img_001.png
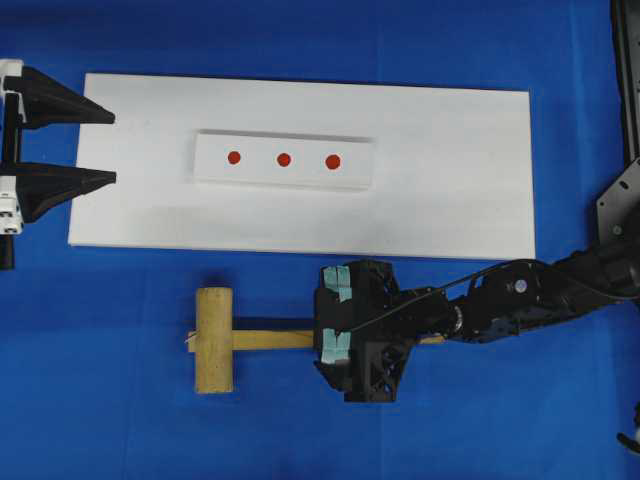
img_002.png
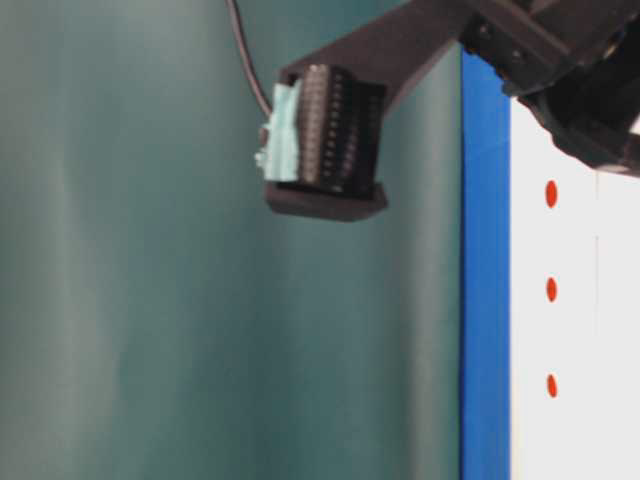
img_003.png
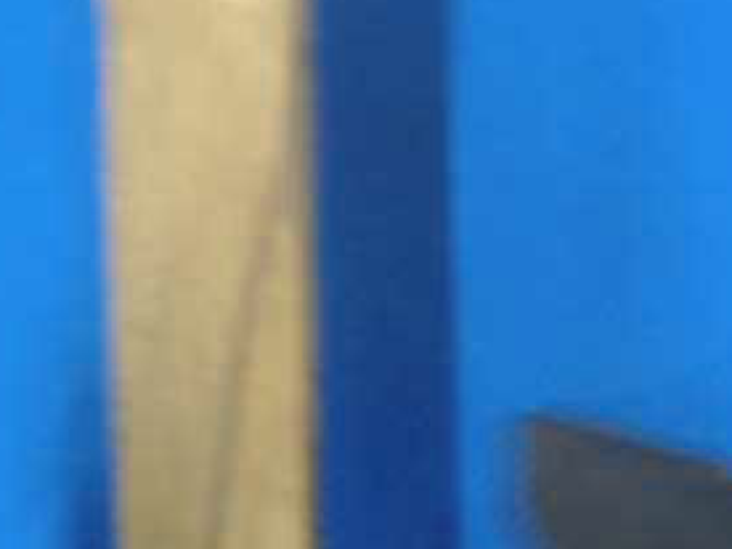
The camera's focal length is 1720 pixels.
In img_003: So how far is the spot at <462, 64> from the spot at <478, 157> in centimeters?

Measured in 3D, the distance from the spot at <462, 64> to the spot at <478, 157> is 1 cm.

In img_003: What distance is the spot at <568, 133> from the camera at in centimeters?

Measured from the camera, the spot at <568, 133> is 18 cm away.

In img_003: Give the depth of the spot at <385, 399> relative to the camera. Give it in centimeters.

The distance from the camera to the spot at <385, 399> is 18 cm.

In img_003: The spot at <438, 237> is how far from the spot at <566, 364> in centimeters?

distance from the spot at <566, 364> to the spot at <438, 237> is roughly 2 cm

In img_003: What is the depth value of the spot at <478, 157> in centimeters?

From the lens, the spot at <478, 157> is about 18 cm away.

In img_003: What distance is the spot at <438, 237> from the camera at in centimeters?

The camera sees the spot at <438, 237> at a depth of 18 cm.

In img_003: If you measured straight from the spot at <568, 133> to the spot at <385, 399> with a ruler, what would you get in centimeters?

Taking depth into account, the spot at <568, 133> and the spot at <385, 399> are 3 cm apart.

